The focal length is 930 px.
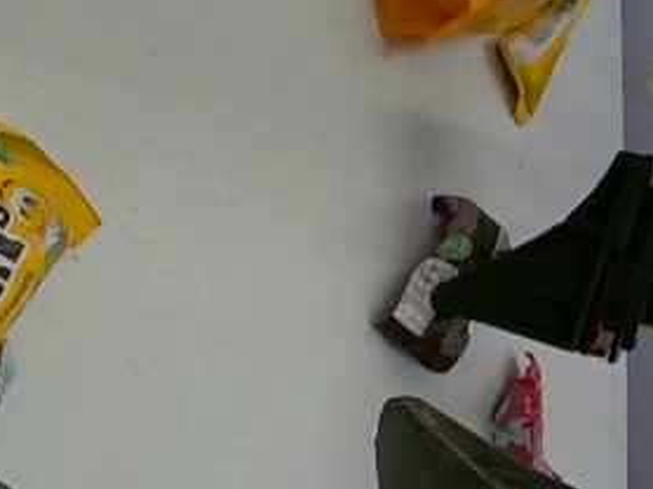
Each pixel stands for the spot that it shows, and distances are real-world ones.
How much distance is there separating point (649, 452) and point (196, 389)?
569 mm

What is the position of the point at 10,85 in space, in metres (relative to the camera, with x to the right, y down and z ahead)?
(-0.116, -0.059, 0.331)

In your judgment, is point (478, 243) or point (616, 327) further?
point (478, 243)

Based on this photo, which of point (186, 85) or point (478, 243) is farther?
point (478, 243)

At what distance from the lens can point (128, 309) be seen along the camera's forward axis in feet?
1.215

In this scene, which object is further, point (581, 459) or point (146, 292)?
point (581, 459)

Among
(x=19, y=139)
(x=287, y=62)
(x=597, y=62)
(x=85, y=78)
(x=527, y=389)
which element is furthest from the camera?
(x=597, y=62)

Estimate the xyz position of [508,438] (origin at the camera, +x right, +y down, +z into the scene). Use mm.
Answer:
(114, 124, 610)

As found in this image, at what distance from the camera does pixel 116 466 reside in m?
0.358

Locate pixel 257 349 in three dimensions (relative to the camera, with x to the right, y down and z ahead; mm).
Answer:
(-33, 49, 434)

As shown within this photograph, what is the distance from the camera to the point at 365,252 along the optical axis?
512 mm

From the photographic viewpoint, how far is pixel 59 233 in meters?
0.316

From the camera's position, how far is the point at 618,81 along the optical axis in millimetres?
833

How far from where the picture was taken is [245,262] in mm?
432

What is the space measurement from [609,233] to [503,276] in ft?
0.181

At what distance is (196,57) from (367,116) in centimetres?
13.5

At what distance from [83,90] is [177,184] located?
0.061 metres

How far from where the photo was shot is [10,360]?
30.1 centimetres

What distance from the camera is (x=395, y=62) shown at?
0.548 metres

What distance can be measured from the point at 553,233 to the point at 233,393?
17.9cm

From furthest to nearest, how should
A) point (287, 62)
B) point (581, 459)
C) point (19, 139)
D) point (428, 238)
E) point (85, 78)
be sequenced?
point (581, 459) → point (428, 238) → point (287, 62) → point (85, 78) → point (19, 139)

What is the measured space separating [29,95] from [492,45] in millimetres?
384

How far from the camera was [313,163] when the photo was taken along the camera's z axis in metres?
0.479
